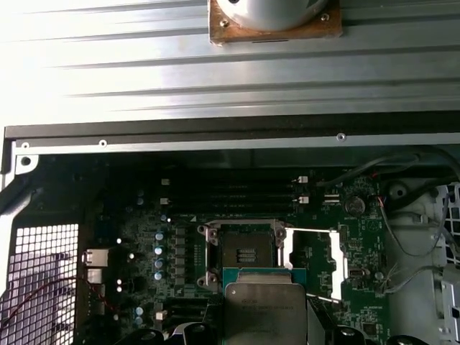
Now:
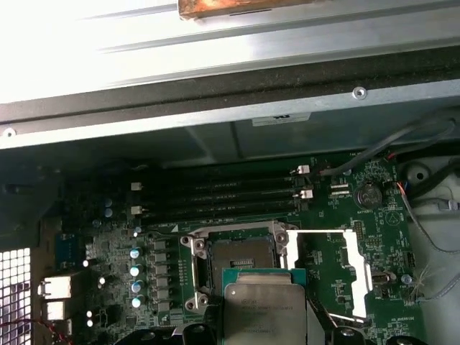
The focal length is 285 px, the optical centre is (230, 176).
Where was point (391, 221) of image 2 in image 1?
[371, 228]
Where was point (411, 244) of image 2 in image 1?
[385, 248]
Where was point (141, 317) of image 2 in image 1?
[161, 288]
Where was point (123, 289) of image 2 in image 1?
[147, 264]
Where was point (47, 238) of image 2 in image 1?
[90, 217]
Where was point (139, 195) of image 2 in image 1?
[166, 189]
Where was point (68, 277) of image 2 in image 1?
[106, 250]
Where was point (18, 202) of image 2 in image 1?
[79, 187]
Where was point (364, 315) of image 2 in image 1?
[340, 298]
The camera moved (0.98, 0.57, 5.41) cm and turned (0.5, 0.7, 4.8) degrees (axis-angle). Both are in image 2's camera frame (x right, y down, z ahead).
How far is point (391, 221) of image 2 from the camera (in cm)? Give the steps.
In image 1: (371, 228)
Lens distortion: small
With the camera's turn undone = (371, 228) rotated by (-0.5, -0.7, -4.8) degrees = (371, 218)
Parallax in x = 371 - 391 = -20 px
Pixels from centre = 371 - 230 = 141 px
Depth = (focal length * move right - pixels from centre * move ahead) / parallax = (285 * 0.98 - 141 * 5.41) / (-20) = (279.3 - 762.81) / (-20) = -483.51 / (-20) = 24.2 cm
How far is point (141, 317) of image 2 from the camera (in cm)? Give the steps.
In image 1: (161, 288)
Lens distortion: small
With the camera's turn undone = (161, 288) rotated by (-0.5, -0.7, -4.8) degrees = (167, 297)
Parallax in x = 167 - 141 = 26 px
Pixels from centre = 167 - 230 = -63 px
Depth = (focal length * move right - pixels from centre * move ahead) / parallax = (285 * 0.98 - (-63) * 5.41) / 26 = (279.3 - (-340.83)) / 26 = 620.13 / 26 = 23.9 cm
